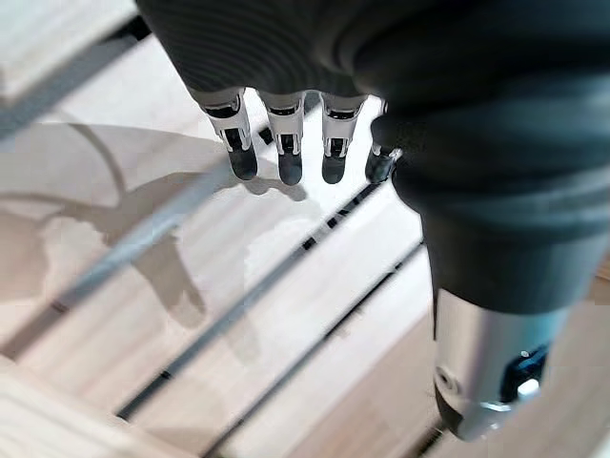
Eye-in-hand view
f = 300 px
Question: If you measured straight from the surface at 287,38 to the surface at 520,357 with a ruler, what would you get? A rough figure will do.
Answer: Straight line: 3 inches.

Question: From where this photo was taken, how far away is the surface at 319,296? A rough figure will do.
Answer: It's roughly 9 inches from the lens.

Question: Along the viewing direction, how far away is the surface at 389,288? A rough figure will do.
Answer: Its depth is about 10 inches.

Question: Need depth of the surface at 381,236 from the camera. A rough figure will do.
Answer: Around 9 inches.

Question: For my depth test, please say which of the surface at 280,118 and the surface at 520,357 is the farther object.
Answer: The surface at 280,118 is the more distant one.

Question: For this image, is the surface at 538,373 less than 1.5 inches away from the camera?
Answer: No.

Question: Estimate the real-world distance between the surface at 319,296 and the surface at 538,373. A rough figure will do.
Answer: It's about 7 inches.

